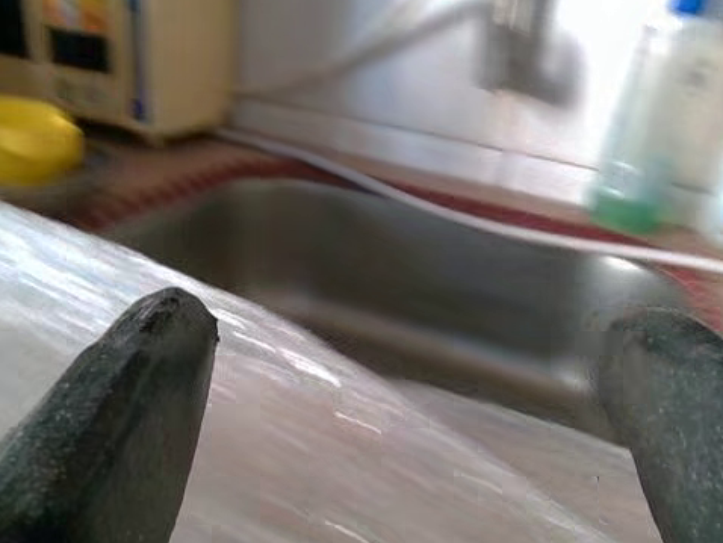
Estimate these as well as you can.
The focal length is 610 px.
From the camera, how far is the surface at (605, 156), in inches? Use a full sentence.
The z-distance from the camera to the surface at (605, 156) is 21.4 inches.
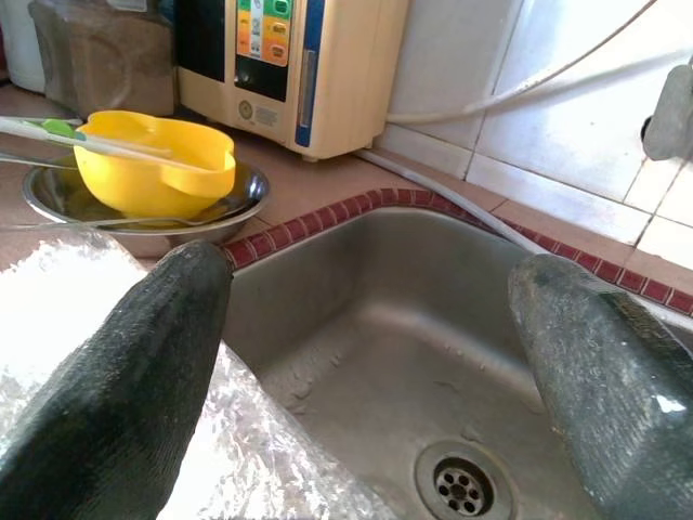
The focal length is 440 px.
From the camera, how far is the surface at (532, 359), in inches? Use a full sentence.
The z-distance from the camera to the surface at (532, 359) is 3.4 inches.
